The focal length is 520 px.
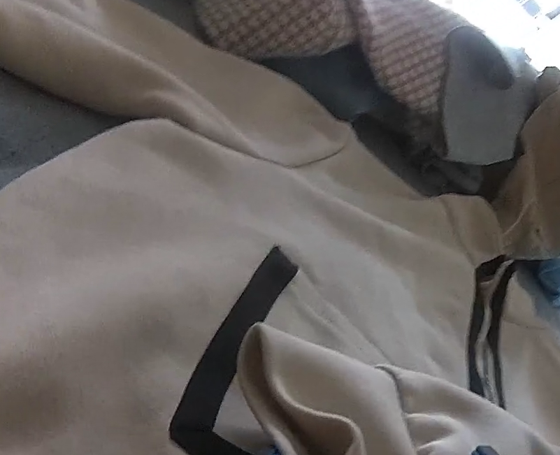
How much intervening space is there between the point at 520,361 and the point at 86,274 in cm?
37.3

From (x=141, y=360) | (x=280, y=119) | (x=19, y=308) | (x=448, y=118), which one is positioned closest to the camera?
(x=19, y=308)

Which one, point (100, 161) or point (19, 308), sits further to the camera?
point (100, 161)

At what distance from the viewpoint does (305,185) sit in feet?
1.053

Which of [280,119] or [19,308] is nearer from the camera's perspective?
[19,308]

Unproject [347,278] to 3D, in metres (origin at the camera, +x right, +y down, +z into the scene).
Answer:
(0.037, 0.028, 0.288)

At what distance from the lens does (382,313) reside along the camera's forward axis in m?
0.292

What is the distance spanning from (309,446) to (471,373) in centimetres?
20.1

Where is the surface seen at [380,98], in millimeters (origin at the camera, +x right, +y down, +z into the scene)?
(97, -132, 515)

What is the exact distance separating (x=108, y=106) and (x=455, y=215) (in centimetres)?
33.5

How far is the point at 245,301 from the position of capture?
21.7cm

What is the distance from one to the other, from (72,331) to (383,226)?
9.62 inches

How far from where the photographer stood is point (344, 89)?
0.499m

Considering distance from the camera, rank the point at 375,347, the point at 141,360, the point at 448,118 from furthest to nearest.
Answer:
the point at 448,118
the point at 375,347
the point at 141,360

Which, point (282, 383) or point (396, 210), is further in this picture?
point (396, 210)

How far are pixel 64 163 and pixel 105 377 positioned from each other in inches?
3.24

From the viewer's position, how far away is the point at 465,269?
16.30 inches

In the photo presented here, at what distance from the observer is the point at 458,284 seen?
1.274 feet

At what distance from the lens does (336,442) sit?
161mm

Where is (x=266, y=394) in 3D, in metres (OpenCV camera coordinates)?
(-0.006, 0.057, 0.175)

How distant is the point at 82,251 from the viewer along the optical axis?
0.167 metres

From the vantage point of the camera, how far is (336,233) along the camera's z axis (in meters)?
0.311

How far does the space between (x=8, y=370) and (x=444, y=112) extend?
49.0 centimetres
